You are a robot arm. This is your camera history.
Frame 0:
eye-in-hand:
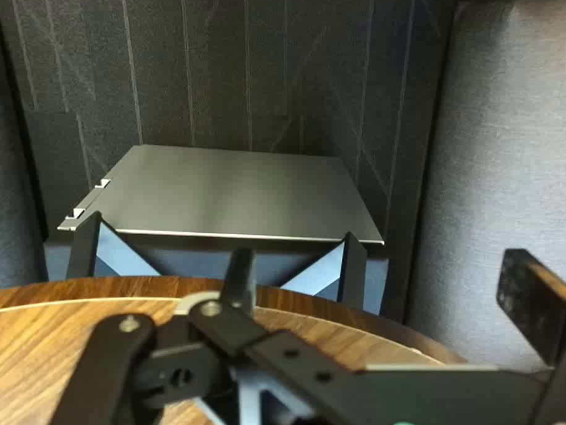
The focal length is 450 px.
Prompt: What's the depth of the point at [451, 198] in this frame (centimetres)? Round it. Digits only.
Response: 111

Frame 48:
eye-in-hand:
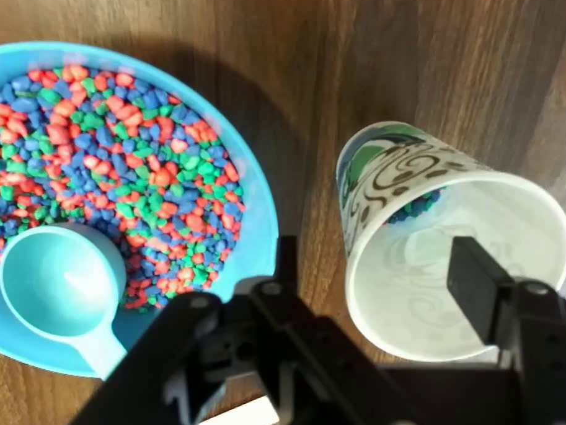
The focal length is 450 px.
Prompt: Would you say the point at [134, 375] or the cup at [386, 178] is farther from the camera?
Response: cup at [386, 178]

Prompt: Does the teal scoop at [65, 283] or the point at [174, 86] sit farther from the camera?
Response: teal scoop at [65, 283]

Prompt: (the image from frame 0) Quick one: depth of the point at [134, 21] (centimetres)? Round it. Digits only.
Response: 111

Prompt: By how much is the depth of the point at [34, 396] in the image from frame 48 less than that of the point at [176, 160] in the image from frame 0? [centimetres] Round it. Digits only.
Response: 76

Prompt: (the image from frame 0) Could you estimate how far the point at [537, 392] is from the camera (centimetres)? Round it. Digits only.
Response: 9

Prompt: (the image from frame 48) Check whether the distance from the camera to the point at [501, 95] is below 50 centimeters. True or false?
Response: true

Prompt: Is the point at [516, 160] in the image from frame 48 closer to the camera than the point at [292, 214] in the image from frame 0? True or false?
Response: true

